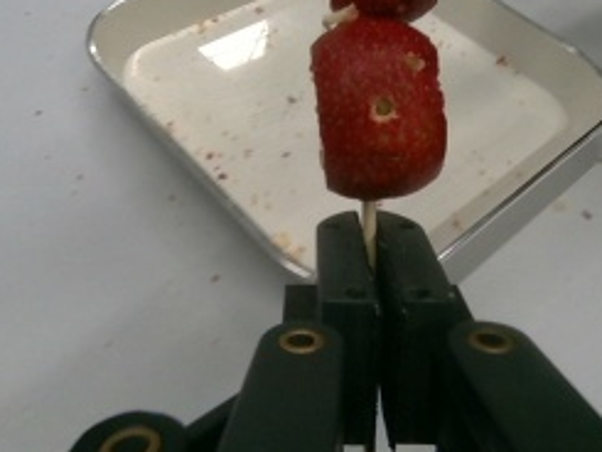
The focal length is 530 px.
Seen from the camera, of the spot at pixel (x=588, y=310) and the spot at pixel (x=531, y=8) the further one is the spot at pixel (x=531, y=8).
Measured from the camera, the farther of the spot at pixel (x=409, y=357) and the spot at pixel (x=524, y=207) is the spot at pixel (x=524, y=207).
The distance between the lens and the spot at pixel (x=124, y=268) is 15.4 cm.
